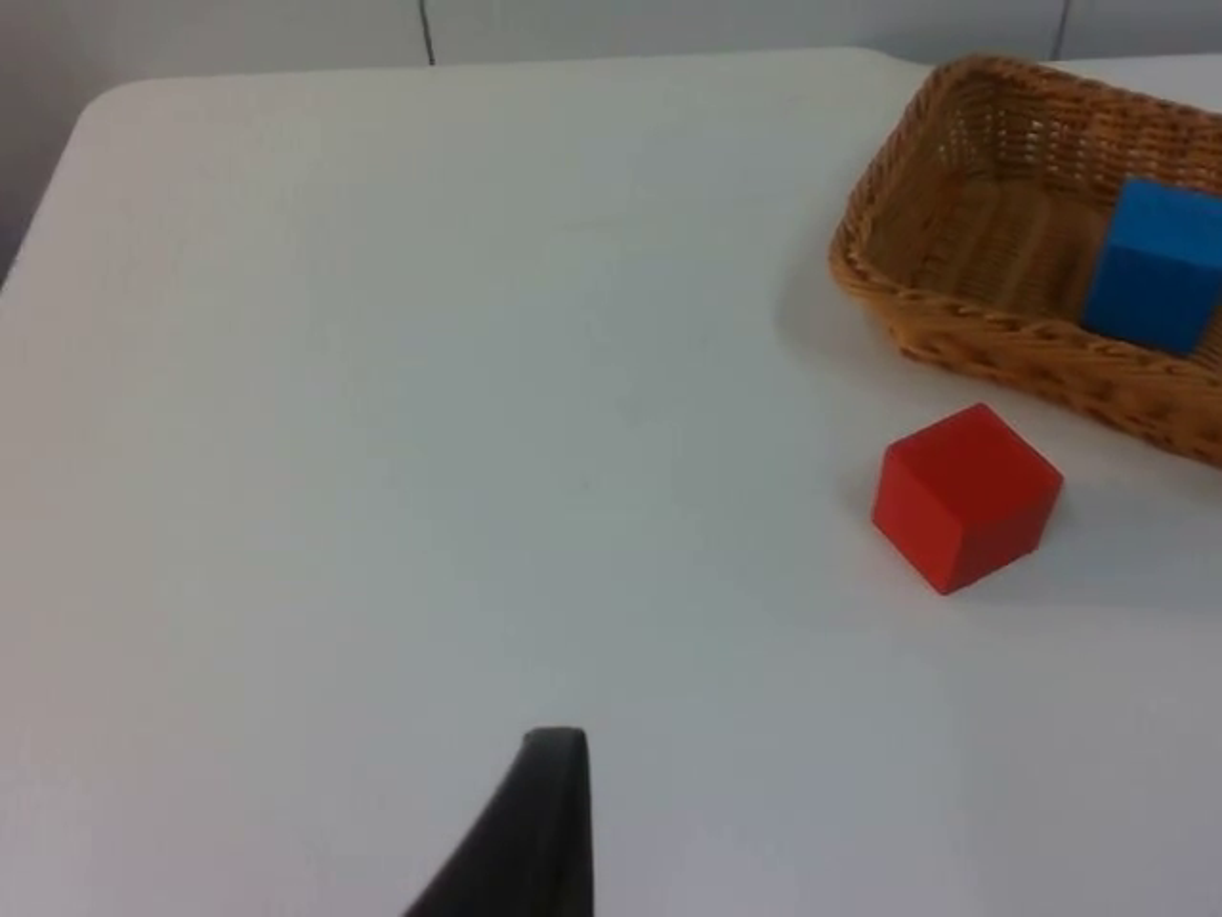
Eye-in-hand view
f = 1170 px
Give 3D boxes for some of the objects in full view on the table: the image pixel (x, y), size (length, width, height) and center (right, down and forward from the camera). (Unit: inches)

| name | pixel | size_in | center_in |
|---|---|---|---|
| red cube | [963, 497] | [2.0, 2.0, 1.9] | [5.6, 0.8, 18.7] |

